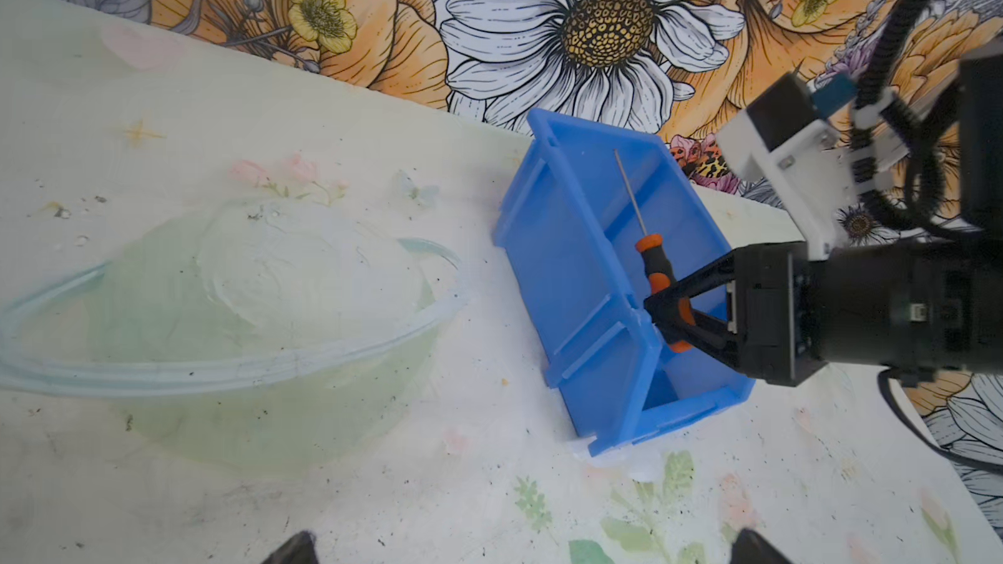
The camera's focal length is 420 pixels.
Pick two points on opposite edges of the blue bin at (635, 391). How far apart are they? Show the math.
True size ≈ 24.6 cm
Edge pixels: (564, 115), (681, 427)
Apparent size = √((681 - 564)² + (427 - 115)²) = 333 px
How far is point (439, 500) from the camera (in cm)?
26.0
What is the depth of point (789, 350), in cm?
19.9
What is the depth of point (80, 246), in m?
0.245
